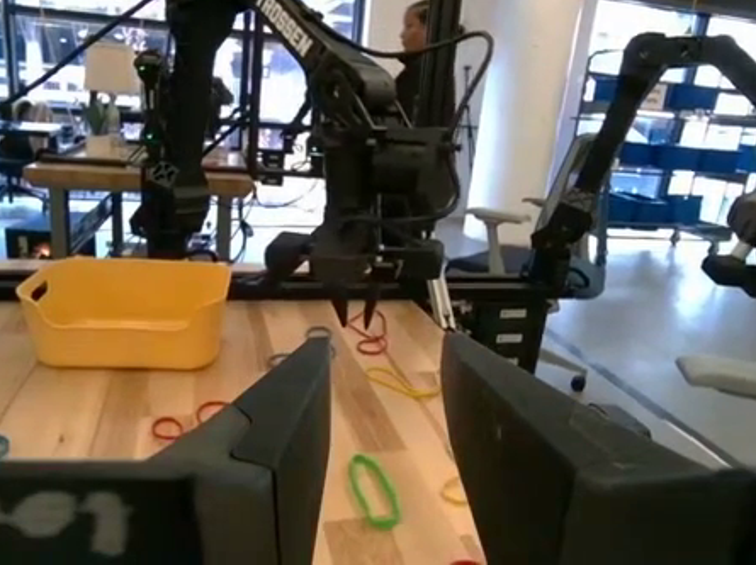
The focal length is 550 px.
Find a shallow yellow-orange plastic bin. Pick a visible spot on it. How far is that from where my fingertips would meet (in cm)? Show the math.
Where the fingertips would meet: pixel (393, 361), depth ≈ 11.0 cm
Shallow yellow-orange plastic bin: pixel (121, 313), depth ≈ 66.9 cm
Ahead = object depth − fingertip depth = 66.9 − 11.0 = 55.9 cm
Right of the fingertips ≈ -27.9 cm
Down from the fingertips ≈ 3.9 cm
Straight-line distance = √(ahead² + right² + down²) = √(55.9² + (-27.9)² + 3.9²) = 62.6 cm
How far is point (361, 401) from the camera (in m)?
0.544
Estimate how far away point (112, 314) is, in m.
0.666
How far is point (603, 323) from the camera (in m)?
3.350
